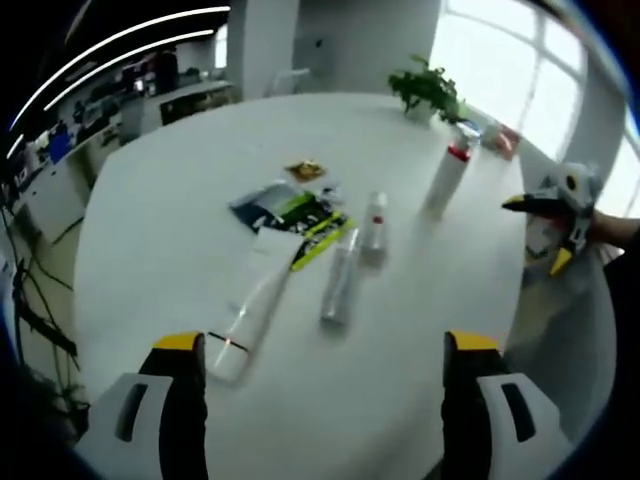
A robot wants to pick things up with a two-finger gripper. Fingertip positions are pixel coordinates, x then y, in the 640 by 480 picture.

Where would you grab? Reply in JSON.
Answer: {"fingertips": [[334, 235], [386, 261]]}

